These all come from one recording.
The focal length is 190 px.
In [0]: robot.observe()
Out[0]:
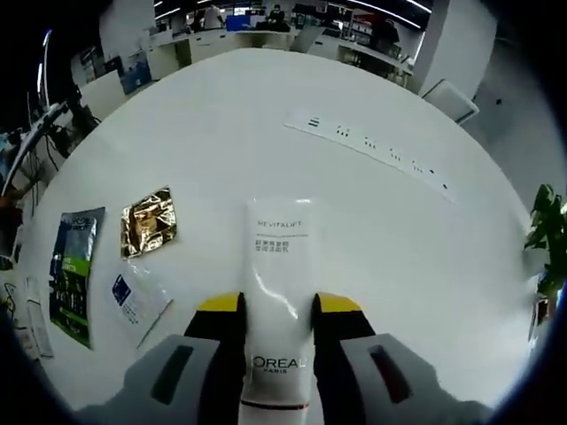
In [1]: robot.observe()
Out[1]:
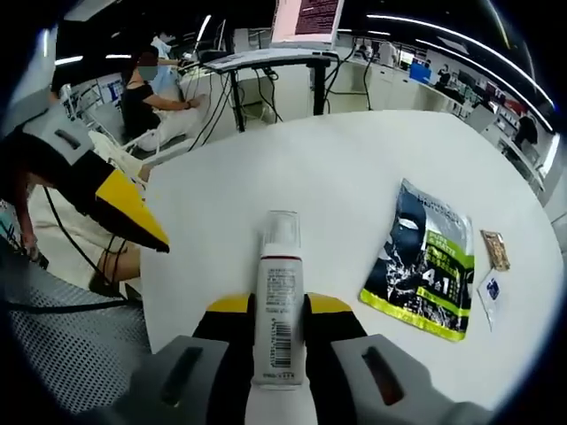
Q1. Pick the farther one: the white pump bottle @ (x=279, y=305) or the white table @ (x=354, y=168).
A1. the white table

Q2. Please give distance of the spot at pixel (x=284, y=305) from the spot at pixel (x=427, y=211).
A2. 182 millimeters

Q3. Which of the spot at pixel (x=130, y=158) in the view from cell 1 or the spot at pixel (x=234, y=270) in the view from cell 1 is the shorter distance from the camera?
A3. the spot at pixel (x=234, y=270) in the view from cell 1

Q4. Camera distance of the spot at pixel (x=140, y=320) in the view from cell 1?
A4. 109 millimeters

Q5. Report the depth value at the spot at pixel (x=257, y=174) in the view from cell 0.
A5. 184 millimeters

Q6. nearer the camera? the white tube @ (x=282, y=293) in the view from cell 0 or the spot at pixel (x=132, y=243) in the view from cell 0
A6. the white tube @ (x=282, y=293) in the view from cell 0

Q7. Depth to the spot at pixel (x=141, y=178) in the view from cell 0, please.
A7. 173 millimeters

